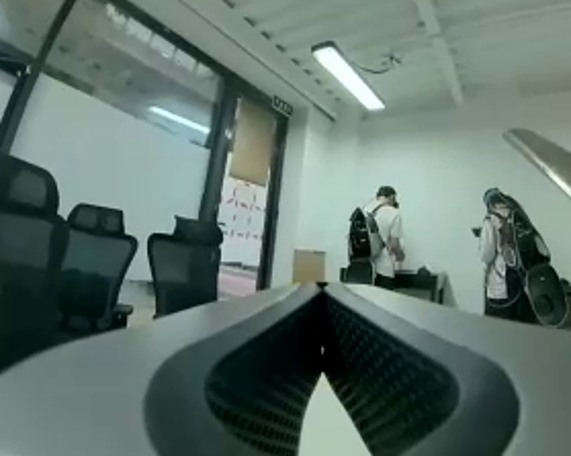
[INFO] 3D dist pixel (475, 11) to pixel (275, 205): 2.63 m
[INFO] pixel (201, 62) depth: 2.41 m
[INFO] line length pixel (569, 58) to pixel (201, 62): 3.55 m
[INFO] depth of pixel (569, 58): 1.91 m
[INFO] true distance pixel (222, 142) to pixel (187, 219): 1.19 m
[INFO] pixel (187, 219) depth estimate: 1.71 m
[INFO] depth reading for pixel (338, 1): 1.85 m
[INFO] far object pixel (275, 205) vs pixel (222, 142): pixel (275, 205)
